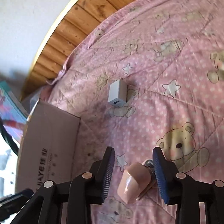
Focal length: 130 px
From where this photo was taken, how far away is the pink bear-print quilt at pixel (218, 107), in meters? 0.108 m from the camera.
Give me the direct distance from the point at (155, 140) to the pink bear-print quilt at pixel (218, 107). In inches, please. Around 3.4 in, point to point.
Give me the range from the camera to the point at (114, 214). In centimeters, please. That's 14.9 cm.
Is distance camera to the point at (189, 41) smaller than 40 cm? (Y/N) Y
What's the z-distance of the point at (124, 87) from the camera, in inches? Roughly 9.3 in from the viewpoint.
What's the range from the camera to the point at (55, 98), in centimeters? 60.3 cm, roughly.
